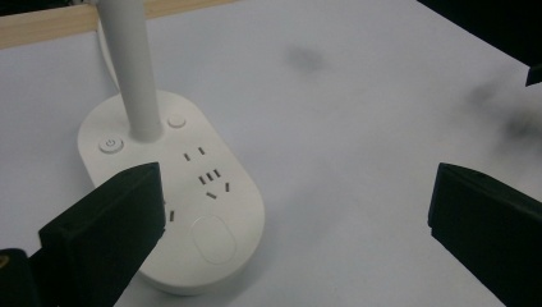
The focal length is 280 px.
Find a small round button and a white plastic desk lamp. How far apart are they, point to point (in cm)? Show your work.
Small round button: pixel (111, 143), depth: about 20.8 cm
White plastic desk lamp: pixel (146, 127), depth: about 20.5 cm
Offset across the image: about 3.0 cm
Depth offset = 20.8 - 20.5 = 0.3 cm
Straight-line distance = sqrt(offset across the image^2 + depth offset^2) = sqrt(3.0^2 + 0.3^2) = 3.0 cm
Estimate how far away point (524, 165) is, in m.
0.346
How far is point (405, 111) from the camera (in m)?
0.359
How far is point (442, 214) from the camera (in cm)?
8.3
